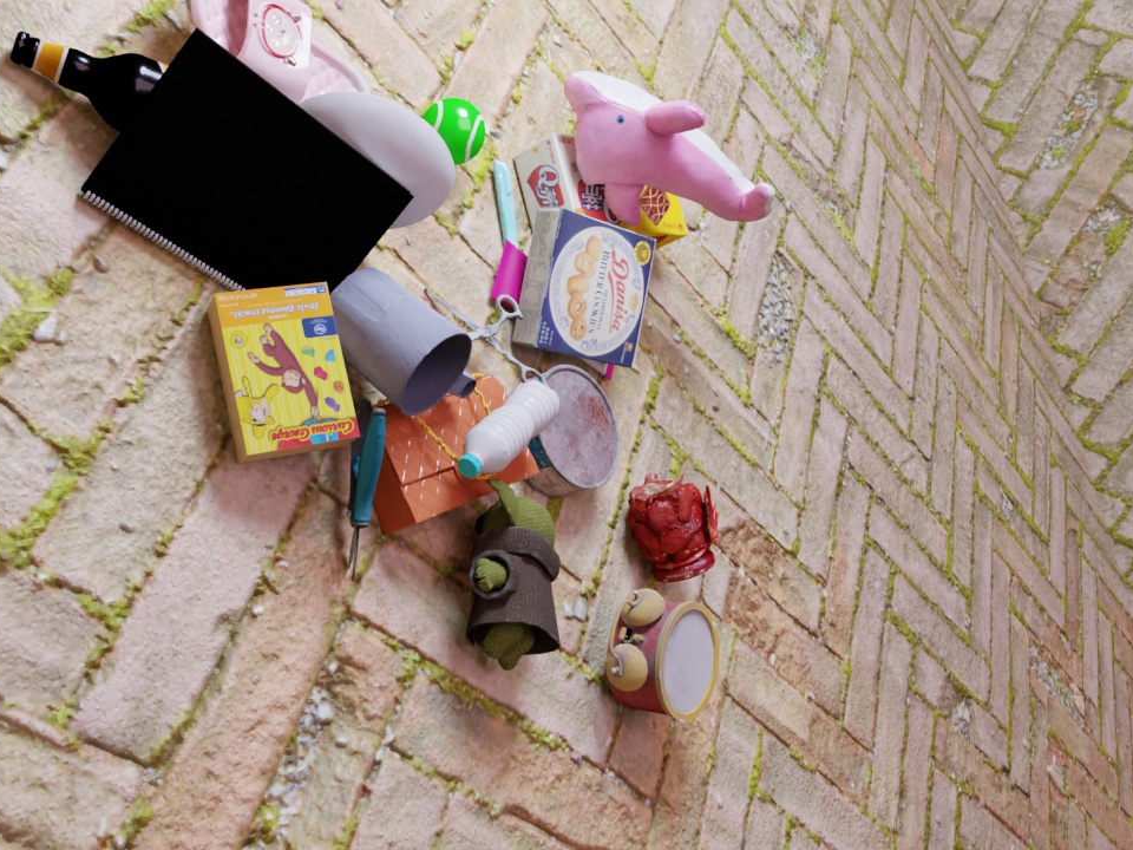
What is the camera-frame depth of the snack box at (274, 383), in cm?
84.6
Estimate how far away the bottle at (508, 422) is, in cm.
95.2
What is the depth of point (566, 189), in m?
1.225
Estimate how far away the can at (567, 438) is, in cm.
110.6
